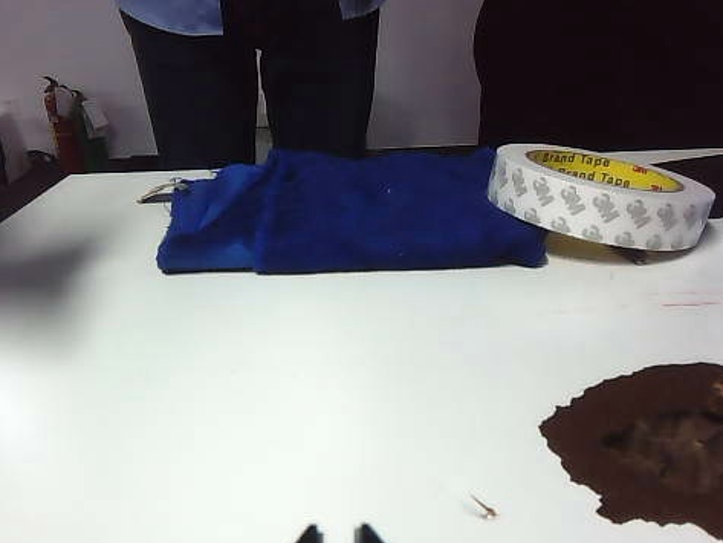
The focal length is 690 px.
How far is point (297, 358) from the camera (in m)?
0.287
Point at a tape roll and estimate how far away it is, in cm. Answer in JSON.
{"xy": [580, 193], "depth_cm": 34.3}
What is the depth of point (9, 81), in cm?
338.5
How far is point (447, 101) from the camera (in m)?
3.338
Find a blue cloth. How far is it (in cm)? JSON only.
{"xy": [304, 211], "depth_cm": 39.9}
